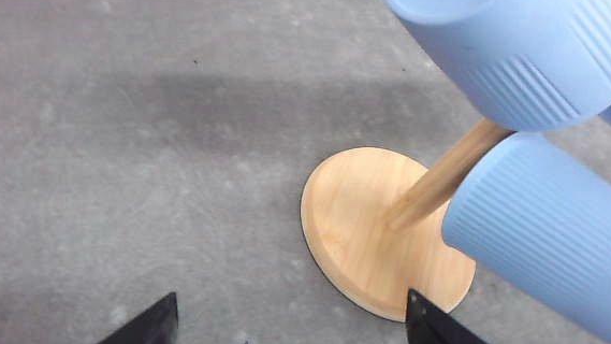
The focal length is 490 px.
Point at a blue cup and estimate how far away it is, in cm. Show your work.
Pixel: (529, 213)
Opposite edges: (526, 291), (597, 176)
Size in the image = √((597 - 526)² + (291 - 176)²) = 135 px
Physical size ≈ 6.6 cm
Distance = focal length × physical size / size in the image = 490 × 6.6 / 135 = 24.0 cm
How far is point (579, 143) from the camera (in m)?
0.57
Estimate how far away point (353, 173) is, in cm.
40.7
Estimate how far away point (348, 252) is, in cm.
36.2
